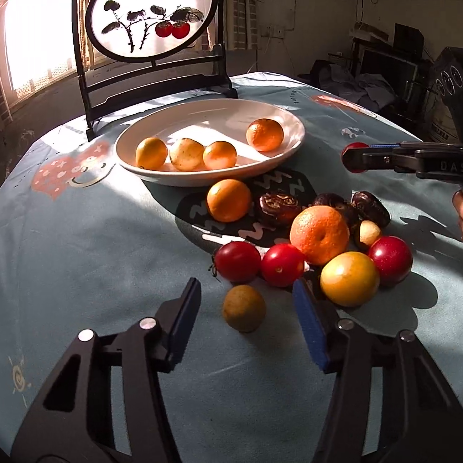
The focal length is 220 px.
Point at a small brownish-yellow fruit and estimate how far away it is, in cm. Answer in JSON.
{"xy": [244, 307], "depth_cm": 12.0}
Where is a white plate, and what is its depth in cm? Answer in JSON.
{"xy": [210, 110], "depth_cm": 34.9}
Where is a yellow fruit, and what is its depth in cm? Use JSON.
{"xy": [349, 283], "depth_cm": 12.0}
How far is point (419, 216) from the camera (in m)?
0.199
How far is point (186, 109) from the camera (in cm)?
33.8
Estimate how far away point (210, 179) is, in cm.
18.8
